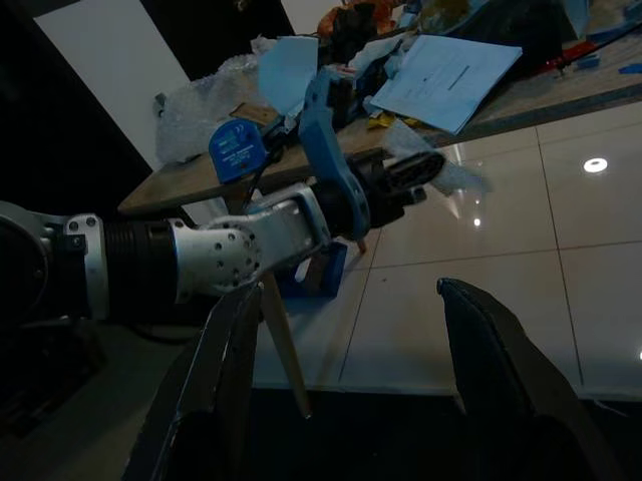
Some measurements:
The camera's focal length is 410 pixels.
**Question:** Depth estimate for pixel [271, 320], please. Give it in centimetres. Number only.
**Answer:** 88.4

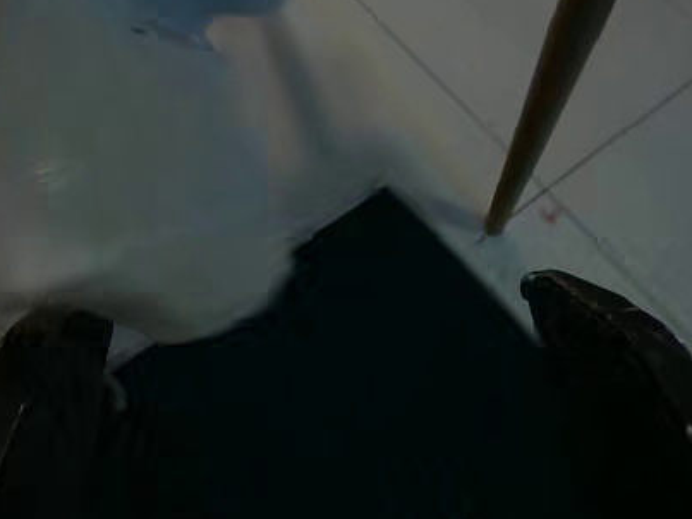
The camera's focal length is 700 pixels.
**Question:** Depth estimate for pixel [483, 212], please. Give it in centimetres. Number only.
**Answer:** 92.1

